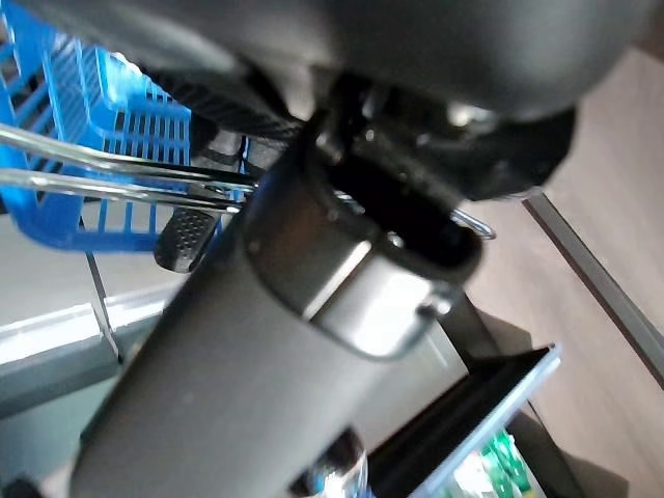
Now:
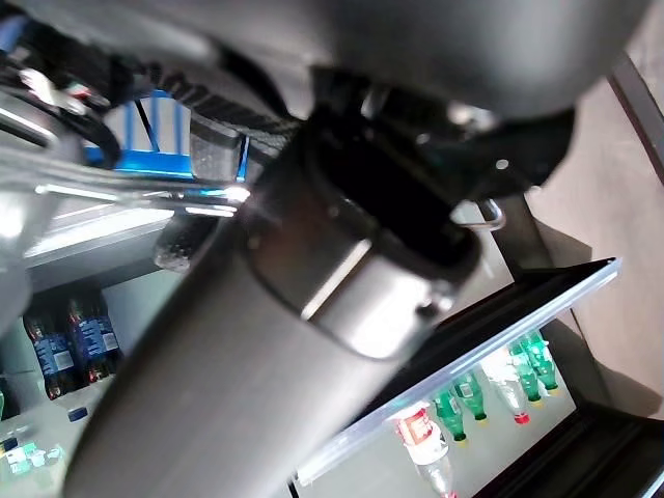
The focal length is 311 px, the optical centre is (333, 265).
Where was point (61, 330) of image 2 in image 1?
out of view
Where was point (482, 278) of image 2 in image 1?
[439, 370]
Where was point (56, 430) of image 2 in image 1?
out of view
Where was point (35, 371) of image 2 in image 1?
out of view
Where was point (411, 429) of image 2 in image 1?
out of view
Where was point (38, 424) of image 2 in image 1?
out of view
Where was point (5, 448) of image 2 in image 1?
out of view
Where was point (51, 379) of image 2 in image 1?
out of view
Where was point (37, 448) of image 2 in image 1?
out of view
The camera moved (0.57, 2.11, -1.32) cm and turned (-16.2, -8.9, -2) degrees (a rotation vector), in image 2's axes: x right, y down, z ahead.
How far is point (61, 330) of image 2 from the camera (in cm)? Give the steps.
Match in image 1: out of view, so can't triangulate
Estimated depth ~ 57.3 cm
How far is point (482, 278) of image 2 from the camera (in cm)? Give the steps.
Match in image 1: (439, 370)
Lens distortion: small
With the camera's turn undone = (439, 370) rotated by (16.2, 8.9, 2) degrees = (486, 286)
Parallax in y = 286 - 278 = 8 px, too small to triangulate
Estimated depth ~ 88.2 cm
